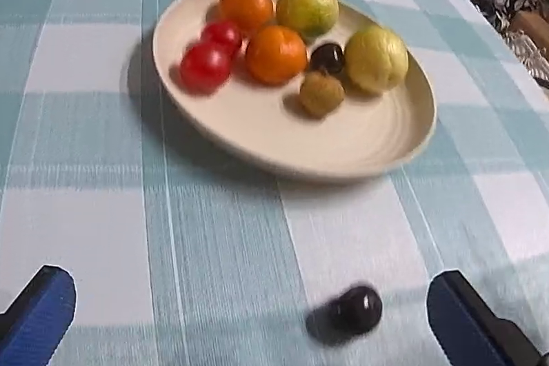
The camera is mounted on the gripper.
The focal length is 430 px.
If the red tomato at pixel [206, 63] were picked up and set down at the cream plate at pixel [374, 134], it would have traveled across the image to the right.
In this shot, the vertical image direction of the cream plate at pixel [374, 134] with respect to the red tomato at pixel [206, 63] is down.
